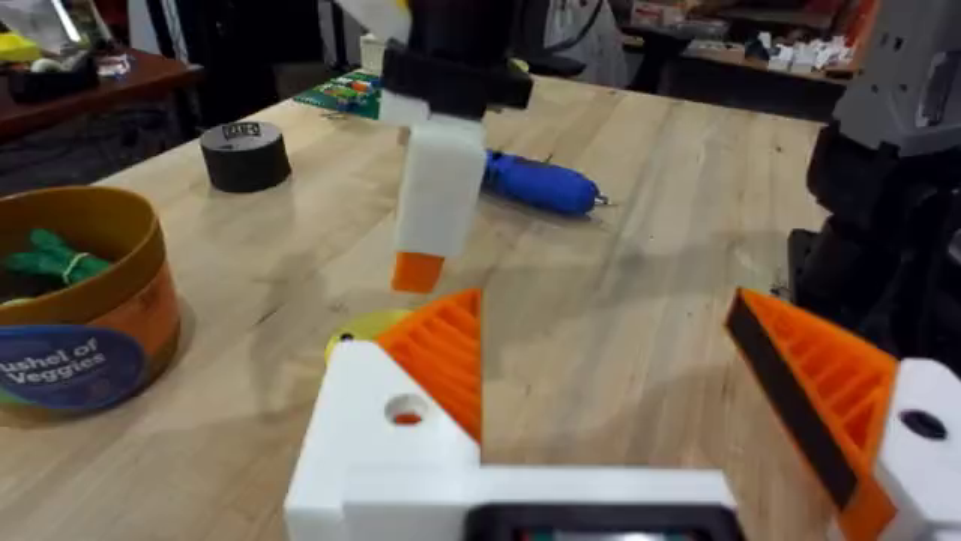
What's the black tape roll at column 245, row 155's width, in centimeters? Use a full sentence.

The real-world width of the black tape roll at column 245, row 155 is close to 8.2 centimeters.

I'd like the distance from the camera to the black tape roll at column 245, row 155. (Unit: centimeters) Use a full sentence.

The range from the camera to the black tape roll at column 245, row 155 is 57.1 centimeters.

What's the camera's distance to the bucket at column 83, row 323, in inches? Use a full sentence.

From the lens, the bucket at column 83, row 323 is about 12.0 inches away.

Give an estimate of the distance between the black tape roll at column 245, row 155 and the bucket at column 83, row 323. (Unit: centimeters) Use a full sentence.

The straight-line distance between the black tape roll at column 245, row 155 and the bucket at column 83, row 323 is 30.7 centimeters.

